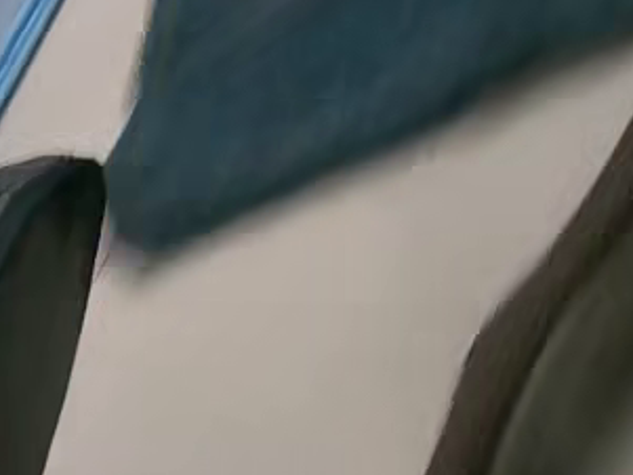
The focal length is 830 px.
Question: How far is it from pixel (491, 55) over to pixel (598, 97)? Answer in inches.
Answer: 1.2

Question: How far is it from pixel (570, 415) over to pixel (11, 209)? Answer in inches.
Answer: 3.6

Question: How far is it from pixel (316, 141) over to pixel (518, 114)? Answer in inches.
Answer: 2.2

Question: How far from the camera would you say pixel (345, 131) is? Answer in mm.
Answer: 200

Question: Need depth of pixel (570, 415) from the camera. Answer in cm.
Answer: 13.1

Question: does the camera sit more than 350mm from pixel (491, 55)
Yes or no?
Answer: no

